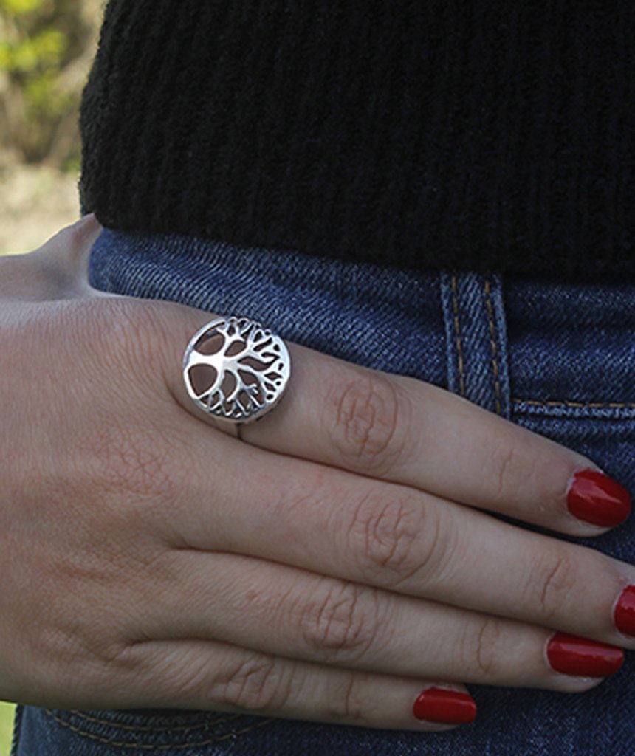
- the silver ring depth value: 25 cm
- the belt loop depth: 25 cm
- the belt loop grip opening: 1 cm
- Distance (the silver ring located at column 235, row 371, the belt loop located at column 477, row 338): 4 cm
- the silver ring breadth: 2 cm
